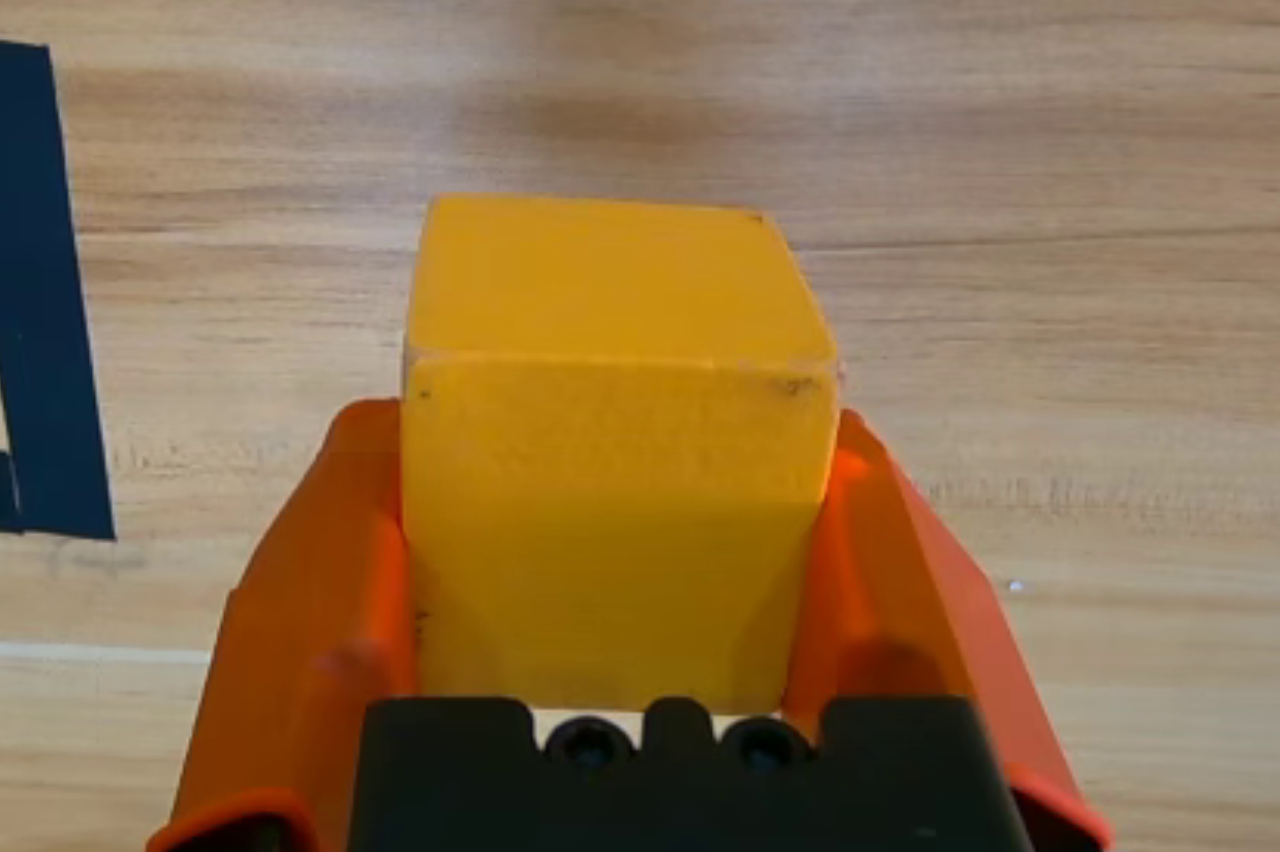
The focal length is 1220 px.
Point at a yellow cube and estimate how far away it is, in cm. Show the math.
Position in the image: (618, 373)
Edge pixels: (404, 445), (825, 464)
Apparent size = sqrt((825 - 404)^2 + (464 - 445)^2) = 421 px
Real size: about 4.0 cm
Depth = focal length * real size / apparent size = 1220 * 4.0 / 421 = 11.6 cm
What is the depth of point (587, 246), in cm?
13.0
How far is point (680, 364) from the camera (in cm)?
11.1
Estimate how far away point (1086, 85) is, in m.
0.209
